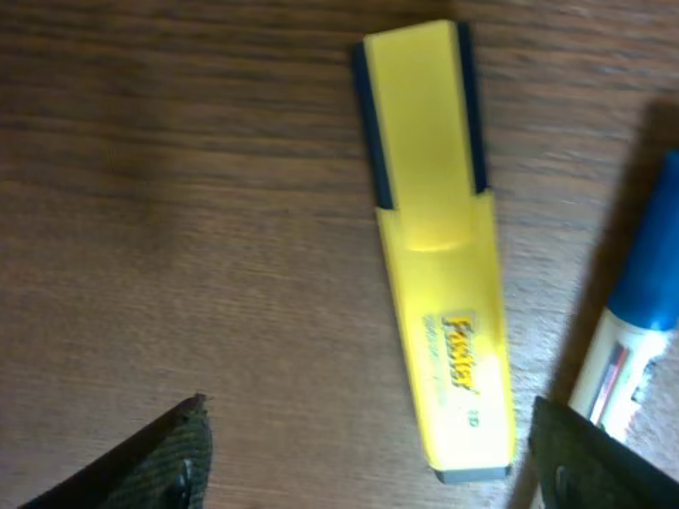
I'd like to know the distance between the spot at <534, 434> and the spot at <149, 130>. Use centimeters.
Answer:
11.0 cm or so.
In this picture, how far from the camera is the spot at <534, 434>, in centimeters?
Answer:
It's 9.2 cm away.
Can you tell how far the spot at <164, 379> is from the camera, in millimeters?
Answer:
Estimated at 142 mm.
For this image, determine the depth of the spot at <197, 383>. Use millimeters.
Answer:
141 mm from the camera.
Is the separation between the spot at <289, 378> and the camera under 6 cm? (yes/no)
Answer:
no
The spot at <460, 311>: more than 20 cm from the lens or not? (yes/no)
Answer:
no
